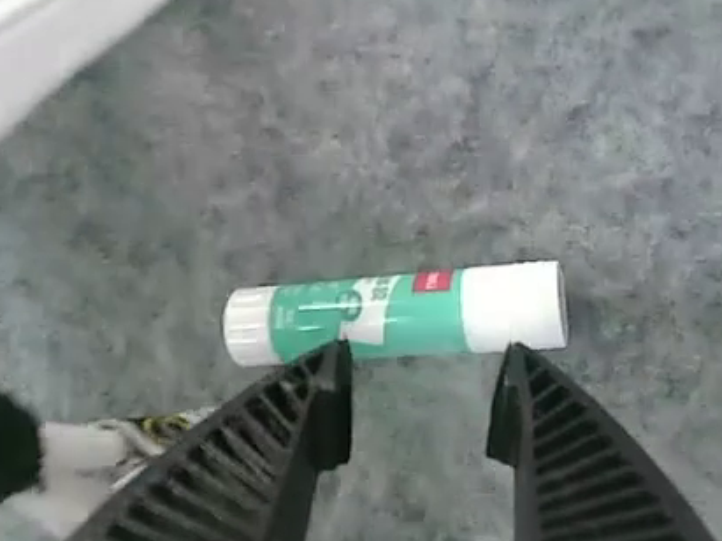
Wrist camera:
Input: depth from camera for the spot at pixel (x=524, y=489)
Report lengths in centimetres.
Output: ~10.0 centimeters
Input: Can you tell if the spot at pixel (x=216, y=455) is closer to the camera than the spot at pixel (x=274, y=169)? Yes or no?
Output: Yes
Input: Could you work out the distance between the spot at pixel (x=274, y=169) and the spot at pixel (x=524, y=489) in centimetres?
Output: ~16.1 centimeters
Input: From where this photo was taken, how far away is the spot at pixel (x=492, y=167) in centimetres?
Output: ~21.9 centimeters
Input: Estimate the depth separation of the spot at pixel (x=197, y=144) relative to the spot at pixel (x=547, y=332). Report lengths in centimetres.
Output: ~6.7 centimeters
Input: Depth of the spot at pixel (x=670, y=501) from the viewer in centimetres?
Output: ~9.4 centimeters
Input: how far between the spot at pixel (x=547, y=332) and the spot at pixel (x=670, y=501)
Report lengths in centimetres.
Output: ~9.3 centimeters
